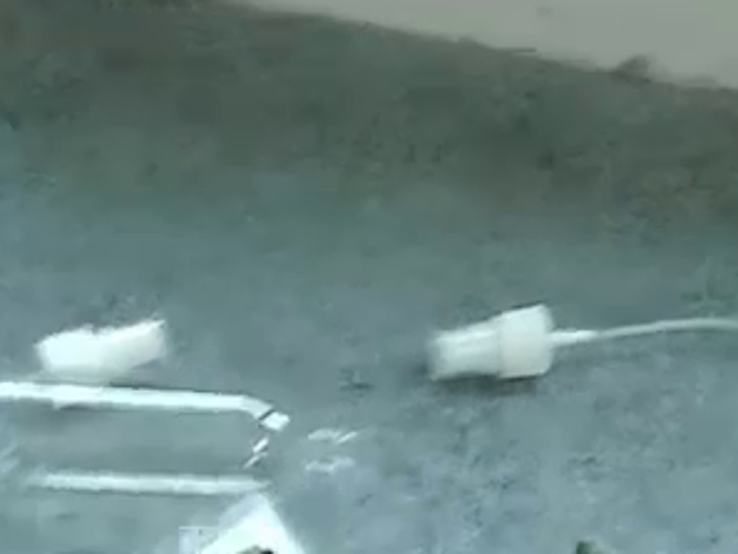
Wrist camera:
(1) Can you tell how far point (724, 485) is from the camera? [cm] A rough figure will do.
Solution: It's about 35 centimetres away.
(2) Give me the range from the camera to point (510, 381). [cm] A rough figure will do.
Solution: Its depth is about 38 centimetres.
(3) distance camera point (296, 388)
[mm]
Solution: Point (296, 388) sits about 375 millimetres away.
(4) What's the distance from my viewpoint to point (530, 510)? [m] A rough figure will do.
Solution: 0.34 metres or so.
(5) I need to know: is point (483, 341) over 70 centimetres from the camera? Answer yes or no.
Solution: no
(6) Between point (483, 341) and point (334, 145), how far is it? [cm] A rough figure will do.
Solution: Approximately 13 centimetres.
